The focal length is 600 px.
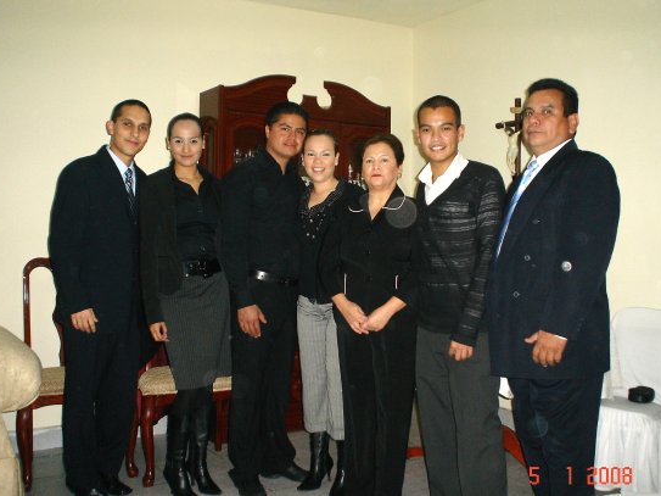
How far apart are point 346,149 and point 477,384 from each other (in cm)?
216

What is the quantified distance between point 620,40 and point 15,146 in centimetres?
328

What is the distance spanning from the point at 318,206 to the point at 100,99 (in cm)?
182

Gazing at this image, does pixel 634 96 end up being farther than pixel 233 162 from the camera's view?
No

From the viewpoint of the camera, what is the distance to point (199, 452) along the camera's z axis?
2.66 meters

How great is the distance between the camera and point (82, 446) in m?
2.55

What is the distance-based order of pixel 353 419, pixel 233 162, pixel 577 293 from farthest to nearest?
pixel 233 162, pixel 353 419, pixel 577 293

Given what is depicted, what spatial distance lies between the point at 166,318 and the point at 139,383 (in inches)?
22.2

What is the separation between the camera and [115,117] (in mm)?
2636

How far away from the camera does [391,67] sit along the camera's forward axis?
4544 millimetres

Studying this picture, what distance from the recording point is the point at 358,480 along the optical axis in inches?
90.8

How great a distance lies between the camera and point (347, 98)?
3874 millimetres

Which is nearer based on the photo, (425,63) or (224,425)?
(224,425)

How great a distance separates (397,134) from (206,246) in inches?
97.8

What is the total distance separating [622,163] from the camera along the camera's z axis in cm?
307

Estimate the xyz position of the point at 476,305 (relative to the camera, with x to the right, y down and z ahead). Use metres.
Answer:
(0.50, 0.20, 2.06)

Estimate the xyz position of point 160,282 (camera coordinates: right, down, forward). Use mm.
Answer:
(-697, 140, 2476)

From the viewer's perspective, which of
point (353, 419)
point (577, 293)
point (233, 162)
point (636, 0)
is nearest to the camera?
point (577, 293)

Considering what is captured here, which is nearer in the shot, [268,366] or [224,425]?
[268,366]

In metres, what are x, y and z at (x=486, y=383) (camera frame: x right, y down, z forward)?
(0.55, 0.47, 2.12)

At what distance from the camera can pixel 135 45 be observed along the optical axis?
364 cm

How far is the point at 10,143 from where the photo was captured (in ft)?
11.0

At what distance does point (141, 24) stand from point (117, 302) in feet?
6.32
